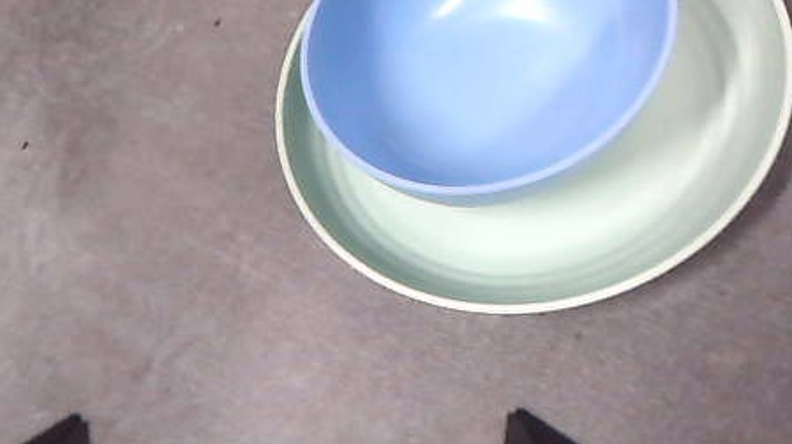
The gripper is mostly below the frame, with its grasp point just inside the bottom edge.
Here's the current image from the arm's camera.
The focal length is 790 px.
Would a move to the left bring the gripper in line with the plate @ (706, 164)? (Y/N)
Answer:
N.
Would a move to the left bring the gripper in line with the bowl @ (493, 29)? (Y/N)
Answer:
N.
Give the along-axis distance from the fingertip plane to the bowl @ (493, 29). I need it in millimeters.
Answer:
267 millimeters.
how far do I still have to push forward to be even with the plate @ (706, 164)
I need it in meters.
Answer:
0.187 meters.
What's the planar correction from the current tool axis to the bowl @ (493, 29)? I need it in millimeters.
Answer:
Right by 88 millimeters, then up by 34 millimeters.
